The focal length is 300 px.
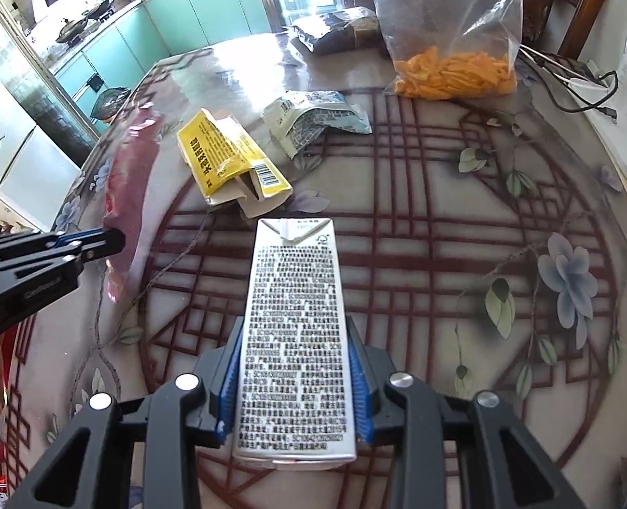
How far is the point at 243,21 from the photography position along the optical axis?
5.970 ft

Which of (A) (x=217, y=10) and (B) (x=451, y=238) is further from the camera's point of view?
(A) (x=217, y=10)

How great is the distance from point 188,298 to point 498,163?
30.1cm

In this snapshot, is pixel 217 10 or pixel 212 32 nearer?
pixel 217 10

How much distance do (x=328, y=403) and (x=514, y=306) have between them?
6.68 inches

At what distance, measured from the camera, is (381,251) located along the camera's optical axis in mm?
214

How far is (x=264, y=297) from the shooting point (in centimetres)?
10.9

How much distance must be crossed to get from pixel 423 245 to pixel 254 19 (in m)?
2.520

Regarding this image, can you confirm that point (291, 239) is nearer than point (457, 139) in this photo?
Yes

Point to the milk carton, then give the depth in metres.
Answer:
[297, 334], 0.101 metres

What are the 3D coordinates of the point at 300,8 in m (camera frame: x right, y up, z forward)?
(-0.026, 0.819, 0.738)

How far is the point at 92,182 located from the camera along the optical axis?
32.3 cm

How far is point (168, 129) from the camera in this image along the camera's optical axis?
33.2 cm

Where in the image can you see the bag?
(446, 10)

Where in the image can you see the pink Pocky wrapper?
[130,174]

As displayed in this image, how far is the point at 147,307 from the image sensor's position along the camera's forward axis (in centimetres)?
22.4

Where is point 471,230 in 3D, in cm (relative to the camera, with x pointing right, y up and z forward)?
(12.4, 1.8, 20.9)

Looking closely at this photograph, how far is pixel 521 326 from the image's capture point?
17.1cm

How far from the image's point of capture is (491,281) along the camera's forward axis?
0.190 metres

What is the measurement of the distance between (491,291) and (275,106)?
253 millimetres
